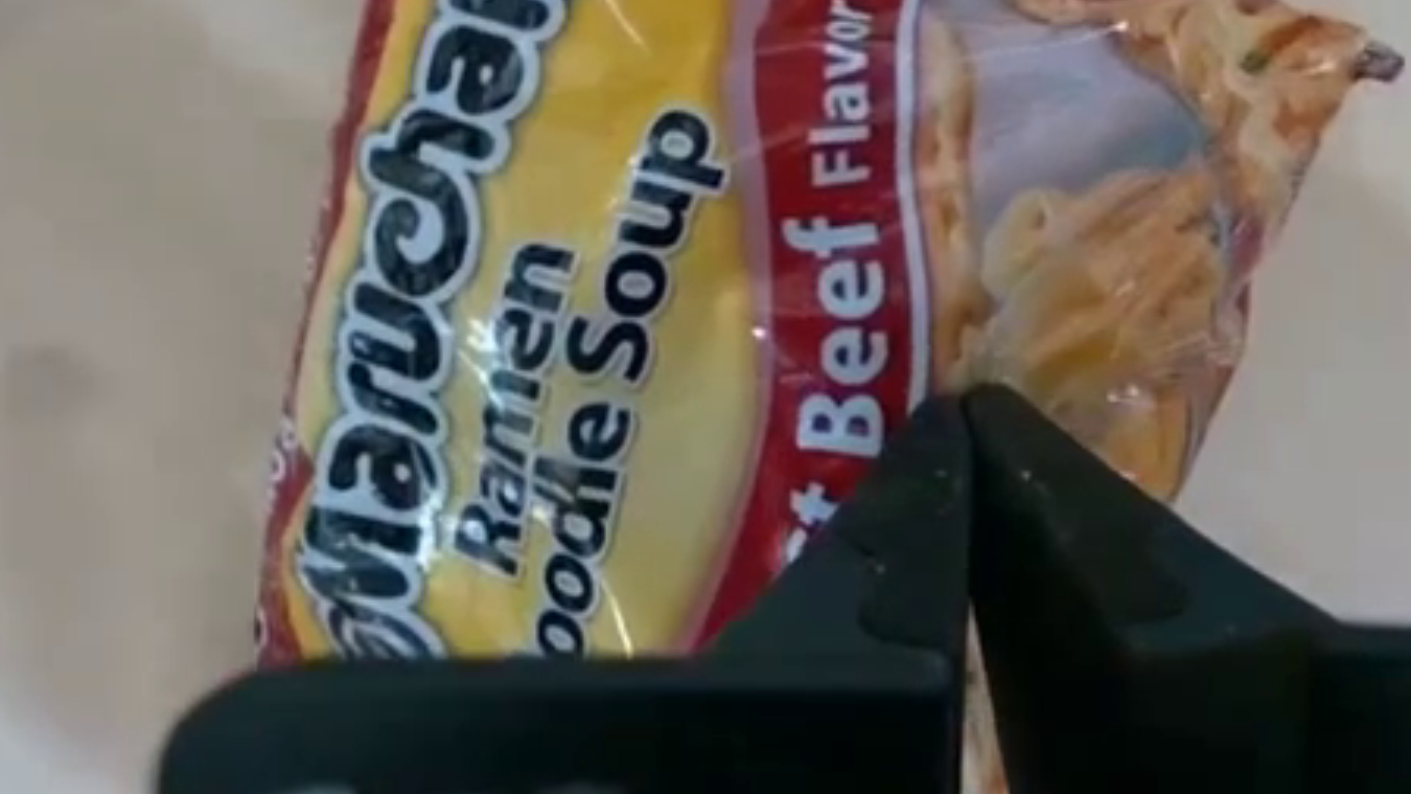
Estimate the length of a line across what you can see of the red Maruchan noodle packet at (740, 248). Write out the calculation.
True size ≈ 9.1 cm
Edges: (333, 172), (1236, 341)
Size in pixels = √((1236 − 333)² + (341 − 172)²) = 919 px
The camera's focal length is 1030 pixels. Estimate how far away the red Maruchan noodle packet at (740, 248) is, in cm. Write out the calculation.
Depth = focal length × true size ÷ size in pixels = 1030 × 9.1 ÷ 919 = 10.2 cm
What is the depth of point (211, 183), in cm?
12.7
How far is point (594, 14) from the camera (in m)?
0.09
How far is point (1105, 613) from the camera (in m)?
0.06
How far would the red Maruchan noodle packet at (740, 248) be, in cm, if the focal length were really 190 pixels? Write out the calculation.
Depth = focal length × true size ÷ size in pixels = 190 × 9.1 ÷ 919 = 1.9 cm
